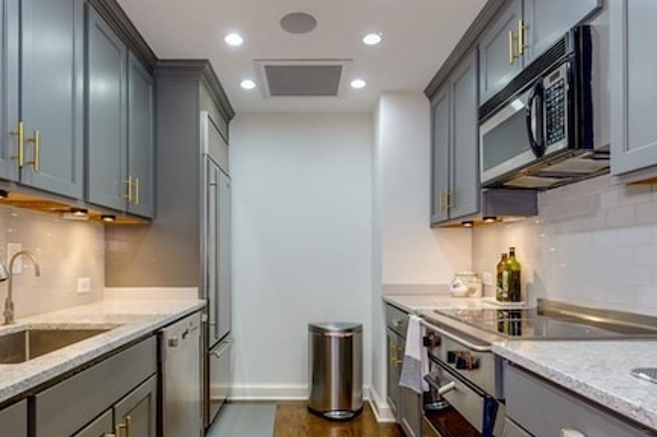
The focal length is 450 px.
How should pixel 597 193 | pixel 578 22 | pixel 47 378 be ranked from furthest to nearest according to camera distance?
pixel 597 193 → pixel 578 22 → pixel 47 378

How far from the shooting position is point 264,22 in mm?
2466

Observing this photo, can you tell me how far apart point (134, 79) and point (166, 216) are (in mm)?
817

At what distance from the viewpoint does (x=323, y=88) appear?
131 inches

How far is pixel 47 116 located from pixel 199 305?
51.9 inches

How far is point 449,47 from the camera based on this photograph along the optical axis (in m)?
2.83

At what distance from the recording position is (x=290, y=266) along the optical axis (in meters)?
3.79

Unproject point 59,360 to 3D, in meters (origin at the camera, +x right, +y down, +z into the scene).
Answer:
(-0.72, 0.38, 1.13)

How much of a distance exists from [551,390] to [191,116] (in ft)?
8.25

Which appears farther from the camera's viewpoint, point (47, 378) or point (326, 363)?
point (326, 363)

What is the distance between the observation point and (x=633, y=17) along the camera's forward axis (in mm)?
1406

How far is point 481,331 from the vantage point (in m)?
1.72

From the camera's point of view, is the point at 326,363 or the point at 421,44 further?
the point at 326,363

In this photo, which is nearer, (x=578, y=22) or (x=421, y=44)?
(x=578, y=22)

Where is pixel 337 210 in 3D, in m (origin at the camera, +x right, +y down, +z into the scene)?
(0.07, -0.06, 3.88)

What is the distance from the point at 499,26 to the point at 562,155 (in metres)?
0.92

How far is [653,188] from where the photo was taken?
177 centimetres

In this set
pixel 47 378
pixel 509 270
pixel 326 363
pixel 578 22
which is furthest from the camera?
pixel 326 363

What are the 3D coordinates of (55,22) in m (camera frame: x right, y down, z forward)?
(-1.09, -0.78, 1.80)

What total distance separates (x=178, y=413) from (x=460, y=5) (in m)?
2.47

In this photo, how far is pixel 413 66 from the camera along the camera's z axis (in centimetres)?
307

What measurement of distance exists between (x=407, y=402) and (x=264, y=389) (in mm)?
1444

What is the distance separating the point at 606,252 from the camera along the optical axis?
1998 mm
